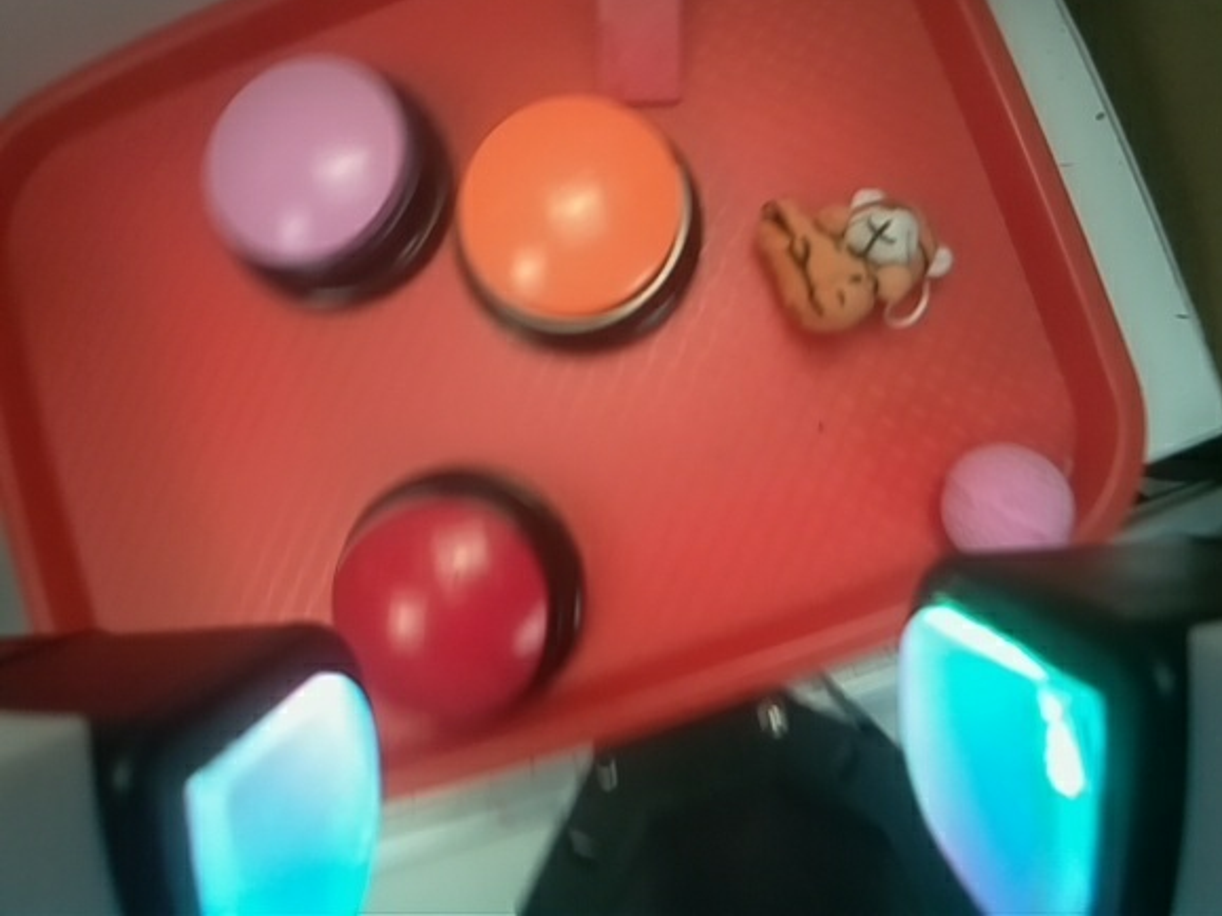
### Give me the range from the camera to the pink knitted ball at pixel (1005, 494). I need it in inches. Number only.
8.4

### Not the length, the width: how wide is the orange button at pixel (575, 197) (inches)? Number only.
2.9

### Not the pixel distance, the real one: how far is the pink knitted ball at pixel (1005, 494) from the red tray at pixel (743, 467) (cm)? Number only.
8.5

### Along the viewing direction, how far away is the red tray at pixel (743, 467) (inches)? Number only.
9.8

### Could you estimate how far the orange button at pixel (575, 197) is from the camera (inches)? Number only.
8.8

